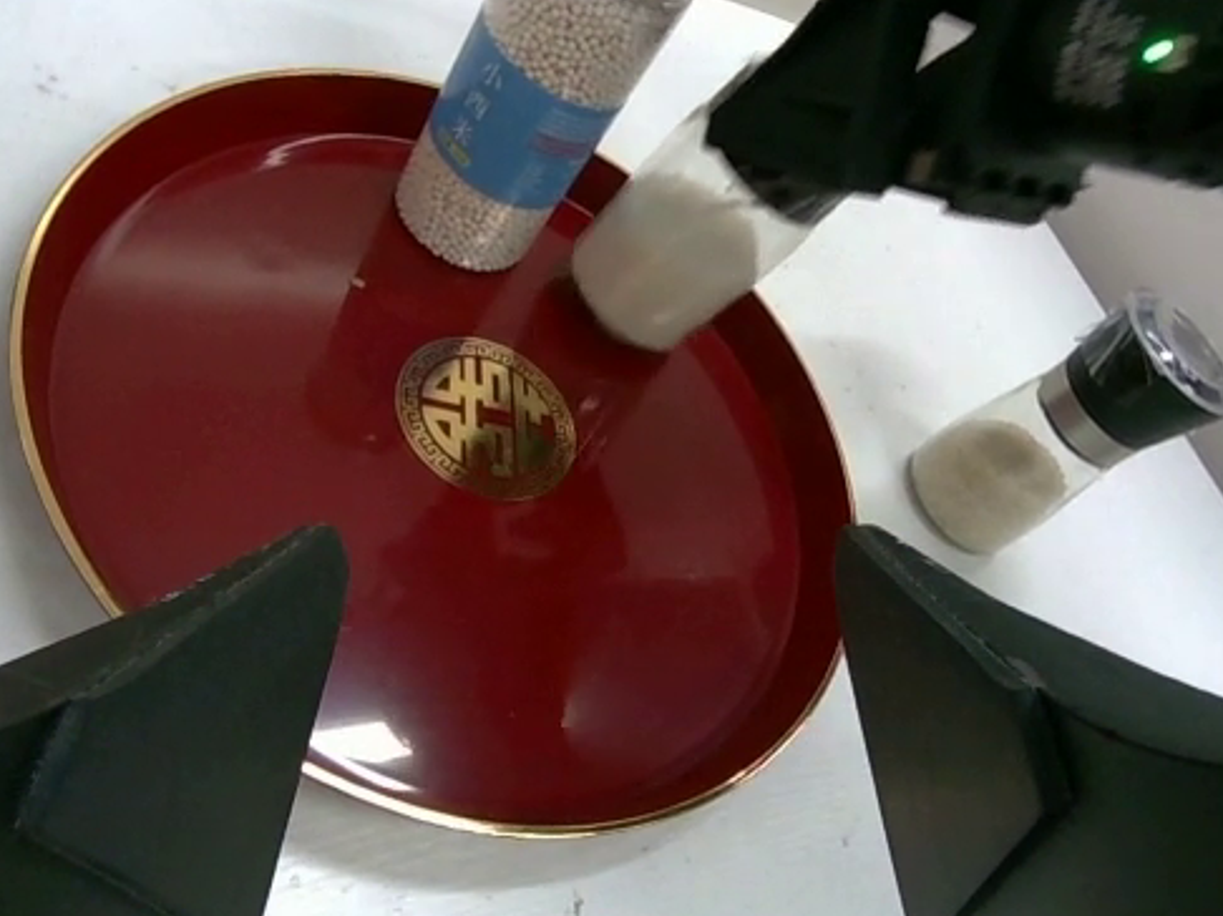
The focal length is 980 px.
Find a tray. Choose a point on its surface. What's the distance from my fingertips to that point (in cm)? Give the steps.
Where the fingertips would meet: at (584, 548), depth ≈ 14.9 cm
Tray: at (210, 401), depth ≈ 30.2 cm
Ahead = object depth - fingertip depth = 30.2 - 14.9 = 15.3 cm
Right of the fingertips ≈ -12.1 cm
Down from the fingertips ≈ -2.8 cm
Straight-line distance = √(ahead² + right² + down²) = √(15.3² + (-12.1)² + (-2.8)²) = 19.7 cm
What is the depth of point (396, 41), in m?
0.454
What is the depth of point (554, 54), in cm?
31.5
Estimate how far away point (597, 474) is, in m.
0.368
